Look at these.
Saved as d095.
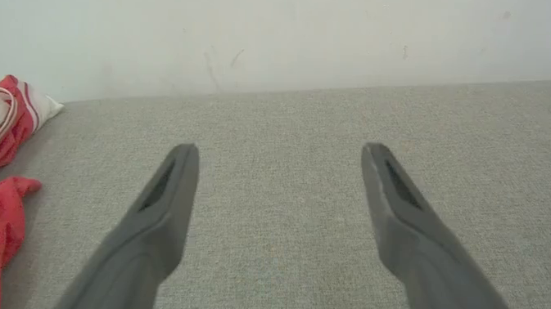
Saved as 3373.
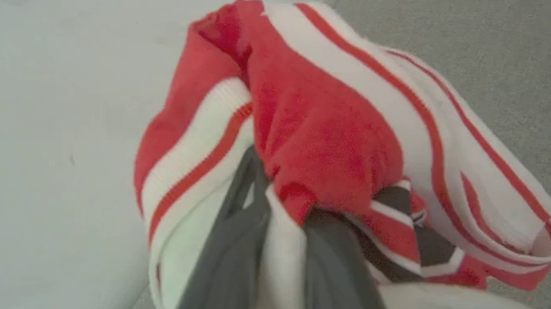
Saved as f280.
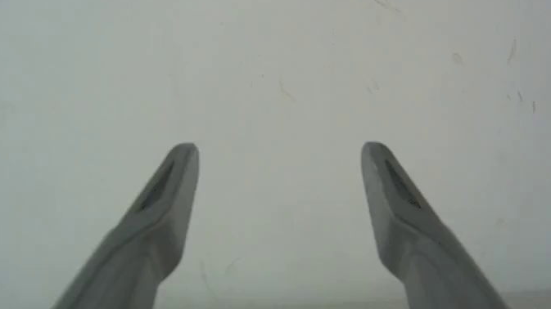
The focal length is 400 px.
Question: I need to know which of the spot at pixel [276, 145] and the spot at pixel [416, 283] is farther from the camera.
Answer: The spot at pixel [276, 145].

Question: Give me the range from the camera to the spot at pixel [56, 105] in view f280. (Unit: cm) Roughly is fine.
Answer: Around 47 cm.

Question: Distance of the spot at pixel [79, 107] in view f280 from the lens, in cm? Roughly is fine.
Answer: Around 47 cm.

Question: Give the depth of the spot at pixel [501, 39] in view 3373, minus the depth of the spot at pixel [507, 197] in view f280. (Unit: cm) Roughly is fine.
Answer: -8 cm.

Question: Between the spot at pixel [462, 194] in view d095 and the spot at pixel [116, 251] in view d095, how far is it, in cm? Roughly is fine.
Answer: Around 26 cm.

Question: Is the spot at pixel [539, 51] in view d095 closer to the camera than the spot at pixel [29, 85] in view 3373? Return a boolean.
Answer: False

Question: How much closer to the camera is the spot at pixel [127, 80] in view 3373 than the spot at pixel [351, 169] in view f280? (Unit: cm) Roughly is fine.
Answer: 11 cm.

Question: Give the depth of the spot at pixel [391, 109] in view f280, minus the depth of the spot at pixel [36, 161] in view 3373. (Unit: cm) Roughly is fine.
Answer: 10 cm.

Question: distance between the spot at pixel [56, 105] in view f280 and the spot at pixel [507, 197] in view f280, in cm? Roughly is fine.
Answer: Around 56 cm.

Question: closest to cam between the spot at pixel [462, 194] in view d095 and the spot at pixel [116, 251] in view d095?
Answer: The spot at pixel [116, 251] in view d095.

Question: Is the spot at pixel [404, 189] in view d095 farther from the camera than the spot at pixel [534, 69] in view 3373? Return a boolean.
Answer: False

